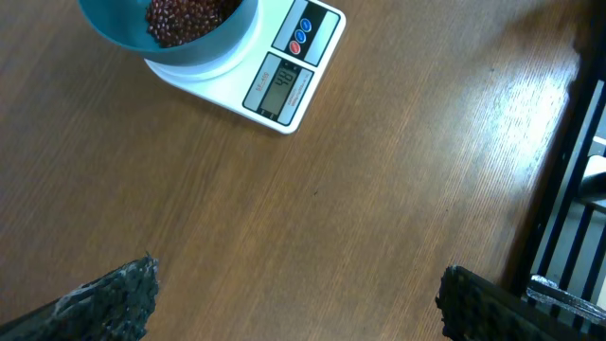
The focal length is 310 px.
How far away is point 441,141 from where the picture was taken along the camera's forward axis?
1.073 ft

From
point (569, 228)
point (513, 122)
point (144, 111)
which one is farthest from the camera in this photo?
point (144, 111)

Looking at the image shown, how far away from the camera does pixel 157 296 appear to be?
32.2 centimetres

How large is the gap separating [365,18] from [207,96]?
0.20m

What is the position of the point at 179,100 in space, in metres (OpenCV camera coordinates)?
(-0.144, -0.082, 0.356)

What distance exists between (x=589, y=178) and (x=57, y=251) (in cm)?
55.1

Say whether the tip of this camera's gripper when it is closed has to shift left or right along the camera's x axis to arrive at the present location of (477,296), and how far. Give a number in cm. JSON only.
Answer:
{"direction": "right", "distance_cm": 4.7}

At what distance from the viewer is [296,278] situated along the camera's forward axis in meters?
0.32

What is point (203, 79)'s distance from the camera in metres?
0.33

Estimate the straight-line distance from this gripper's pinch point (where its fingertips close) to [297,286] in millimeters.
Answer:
234

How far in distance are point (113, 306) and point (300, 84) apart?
29.0cm

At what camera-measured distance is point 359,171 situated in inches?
12.92

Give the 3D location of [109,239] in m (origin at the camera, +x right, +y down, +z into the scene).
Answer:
(-0.214, 0.075, 0.336)

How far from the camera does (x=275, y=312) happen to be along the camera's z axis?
0.31 metres

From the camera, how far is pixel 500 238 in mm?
307

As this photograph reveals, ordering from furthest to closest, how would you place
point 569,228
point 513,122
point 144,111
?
point 144,111, point 513,122, point 569,228

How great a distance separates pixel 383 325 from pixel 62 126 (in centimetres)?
42.6

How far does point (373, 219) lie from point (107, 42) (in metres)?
0.38

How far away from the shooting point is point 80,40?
0.38 m

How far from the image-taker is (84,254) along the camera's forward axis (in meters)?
0.34

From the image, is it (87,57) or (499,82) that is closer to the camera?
(499,82)

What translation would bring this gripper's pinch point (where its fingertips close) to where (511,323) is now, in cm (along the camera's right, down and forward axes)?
(4.7, 0.0, -2.7)

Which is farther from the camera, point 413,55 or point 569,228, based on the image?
point 413,55

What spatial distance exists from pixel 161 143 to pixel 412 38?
310mm

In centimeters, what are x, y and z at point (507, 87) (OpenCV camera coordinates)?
(22.1, -9.1, 33.1)

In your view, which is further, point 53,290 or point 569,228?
point 53,290

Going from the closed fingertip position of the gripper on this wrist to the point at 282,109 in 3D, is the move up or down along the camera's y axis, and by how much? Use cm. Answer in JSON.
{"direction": "up", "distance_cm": 9.9}
